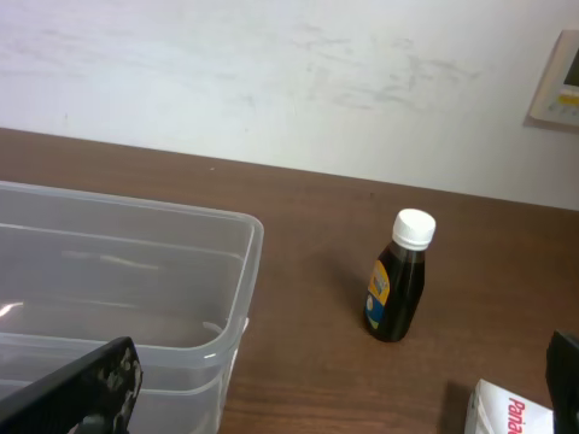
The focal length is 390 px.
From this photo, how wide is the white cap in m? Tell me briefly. To fit around the white cap, the fingers should spread 0.029 meters.
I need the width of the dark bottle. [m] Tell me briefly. A grasp on the dark bottle requires a jaw opening of about 0.040 meters.
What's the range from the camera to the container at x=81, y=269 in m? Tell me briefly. In this image, the depth of the container at x=81, y=269 is roughly 0.296 meters.
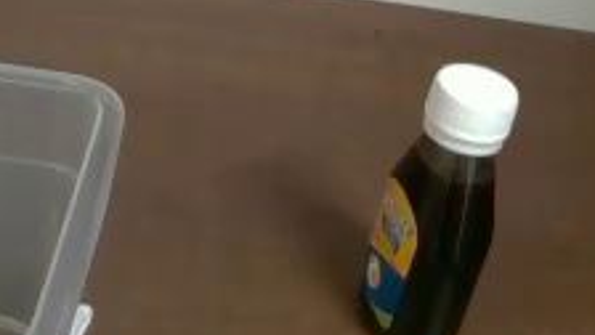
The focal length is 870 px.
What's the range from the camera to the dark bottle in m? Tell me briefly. In this image, the depth of the dark bottle is roughly 0.308 meters.
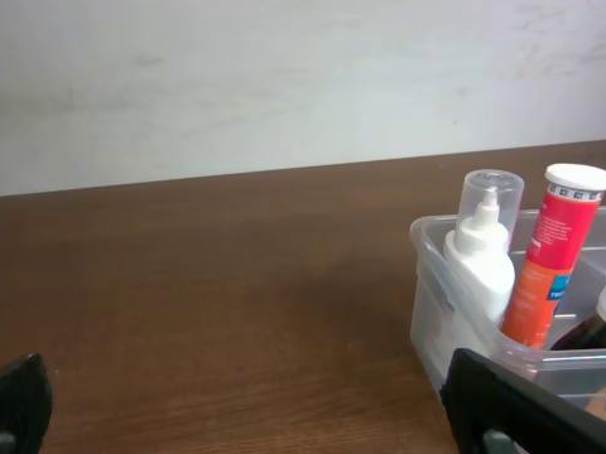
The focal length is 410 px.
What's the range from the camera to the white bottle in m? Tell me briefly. In this image, the depth of the white bottle is roughly 0.245 meters.
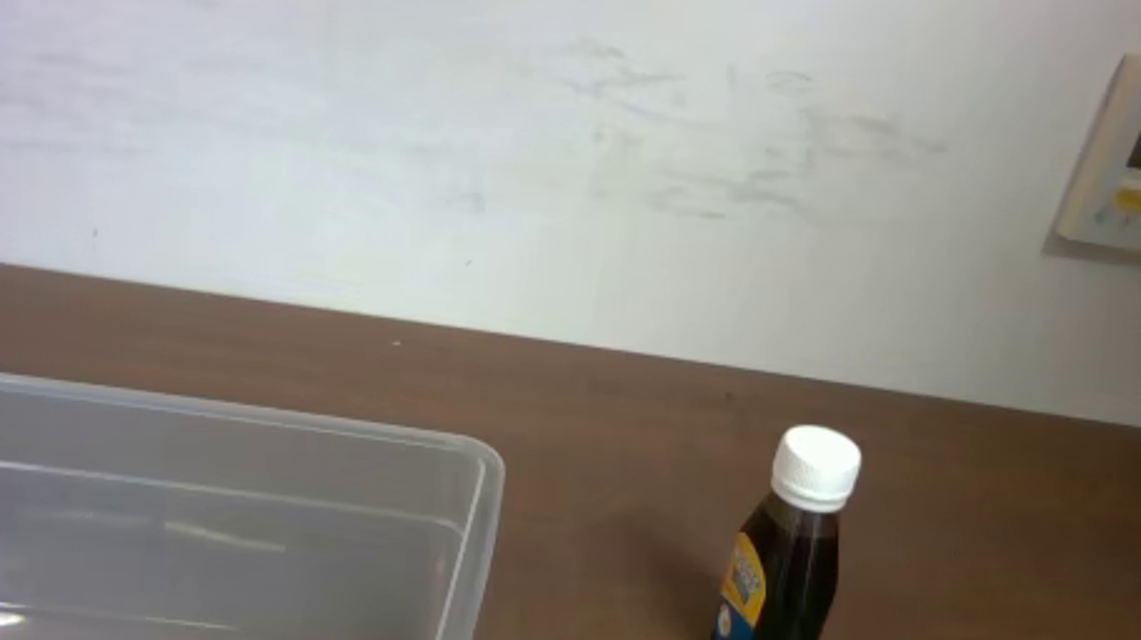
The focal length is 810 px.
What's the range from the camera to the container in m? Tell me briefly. In this image, the depth of the container is roughly 0.296 meters.
